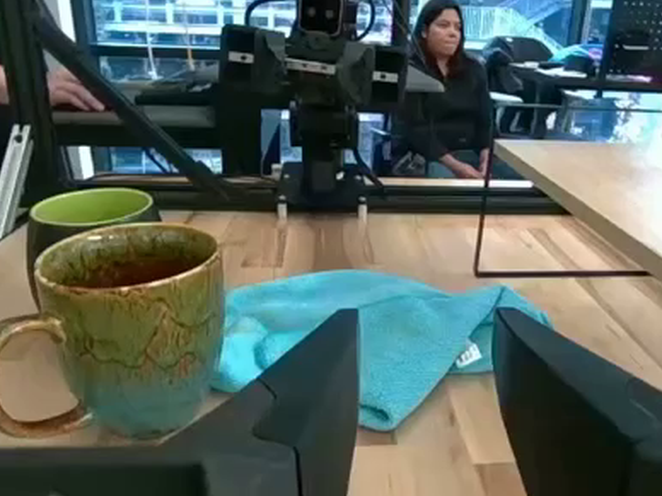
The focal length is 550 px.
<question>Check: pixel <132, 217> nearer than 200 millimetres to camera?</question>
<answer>Nope</answer>
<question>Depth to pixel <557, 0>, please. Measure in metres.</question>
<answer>Roughly 3.344 metres</answer>
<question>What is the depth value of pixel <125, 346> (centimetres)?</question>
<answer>Roughly 30.0 centimetres</answer>
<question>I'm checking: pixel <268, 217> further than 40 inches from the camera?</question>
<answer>Nope</answer>
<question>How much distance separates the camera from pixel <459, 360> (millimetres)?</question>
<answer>Roughly 418 millimetres</answer>
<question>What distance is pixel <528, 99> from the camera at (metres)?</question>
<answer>Roughly 2.946 metres</answer>
